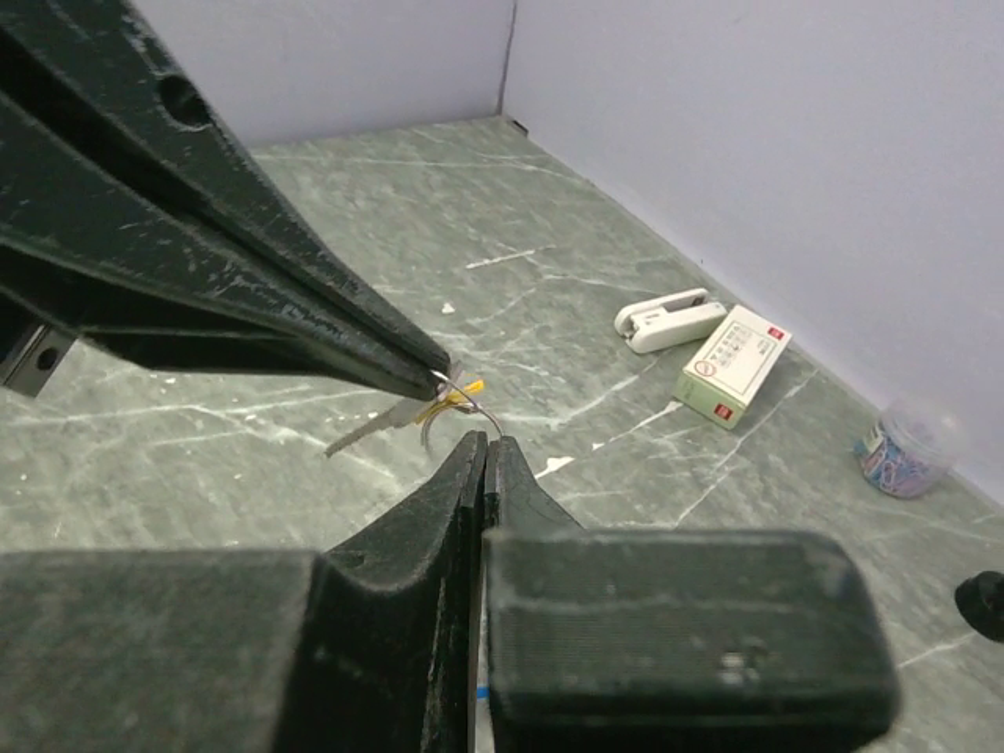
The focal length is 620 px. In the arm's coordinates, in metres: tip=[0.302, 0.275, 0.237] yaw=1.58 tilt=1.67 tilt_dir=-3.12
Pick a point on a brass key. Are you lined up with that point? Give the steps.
Brass key: at (457, 397)
Where the gripper would land if lowered straight down: (434, 727)
Gap right in the image: about -0.011 m (measured parallel to the ground, though from here the point appears right of the landing spot)
Gap up in the image: about 0.018 m
Image right, in the arm's axes = (cos(yaw), sin(yaw)) = (cos(1.58), sin(1.58)) = (-0.009, 1.000)
Image up, in the arm's axes = (-sin(yaw), cos(yaw)) = (-1.000, -0.009)
Move = gap right * image right + gap up * image up = -0.011 * (-0.009, 1.000) + 0.018 * (-1.000, -0.009) = (-0.018, -0.011) m
Goal = tip + move = (0.302, 0.275) + (-0.018, -0.011) = (0.284, 0.264) m
Length of the move = sqrt((-0.018)^2 + (-0.011)^2) = 0.021 m
Lined up (within 0.02 m)? 0.021 >= 0.02, so no
